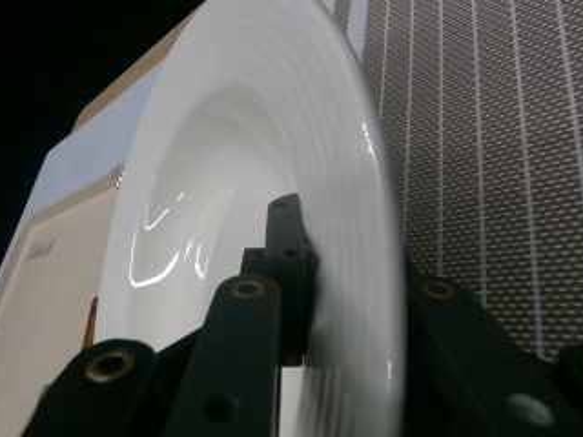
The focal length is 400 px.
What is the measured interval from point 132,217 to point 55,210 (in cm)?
30.6

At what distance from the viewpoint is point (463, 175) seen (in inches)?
5.04

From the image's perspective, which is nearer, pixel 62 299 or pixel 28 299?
pixel 62 299

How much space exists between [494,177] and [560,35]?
1.93 inches

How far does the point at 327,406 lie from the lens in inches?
2.81

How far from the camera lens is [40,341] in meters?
0.342

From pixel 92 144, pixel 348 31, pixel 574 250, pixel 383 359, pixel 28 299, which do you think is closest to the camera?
pixel 383 359

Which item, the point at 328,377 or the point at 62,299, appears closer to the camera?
the point at 328,377

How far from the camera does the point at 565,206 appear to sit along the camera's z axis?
10.5cm

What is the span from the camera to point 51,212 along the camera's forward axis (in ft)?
1.495

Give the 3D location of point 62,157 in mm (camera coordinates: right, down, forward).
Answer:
(-335, -90, 576)

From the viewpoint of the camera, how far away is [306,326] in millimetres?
82

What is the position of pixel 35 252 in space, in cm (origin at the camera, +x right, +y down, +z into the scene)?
(-30.3, 4.0, 46.5)

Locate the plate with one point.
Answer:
(268, 137)

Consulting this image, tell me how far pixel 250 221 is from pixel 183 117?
0.060m

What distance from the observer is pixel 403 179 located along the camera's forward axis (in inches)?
5.66

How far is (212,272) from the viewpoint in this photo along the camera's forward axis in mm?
183

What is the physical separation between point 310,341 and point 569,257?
7.1 cm
